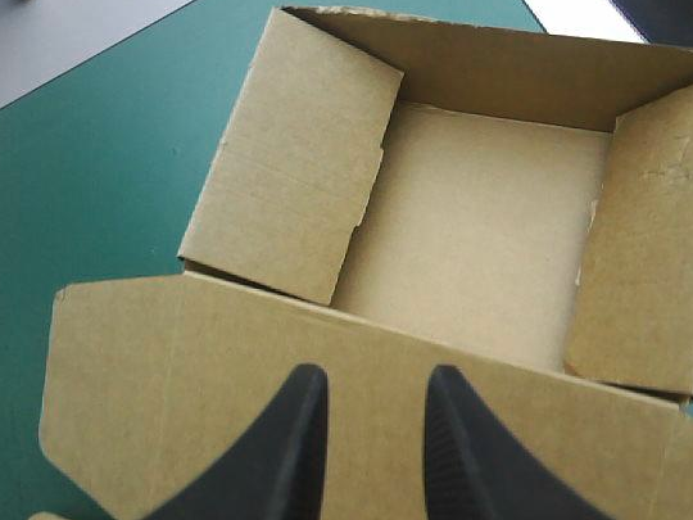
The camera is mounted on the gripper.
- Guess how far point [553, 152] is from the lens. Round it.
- Approximately 17 in.
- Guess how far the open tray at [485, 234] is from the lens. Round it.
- Approximately 17 in.
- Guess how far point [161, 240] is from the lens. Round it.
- Approximately 20 in.
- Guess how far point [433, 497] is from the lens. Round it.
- Approximately 4 in.
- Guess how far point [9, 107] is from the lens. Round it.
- Approximately 24 in.
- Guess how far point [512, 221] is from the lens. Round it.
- Approximately 17 in.
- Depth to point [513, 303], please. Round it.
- Approximately 16 in.
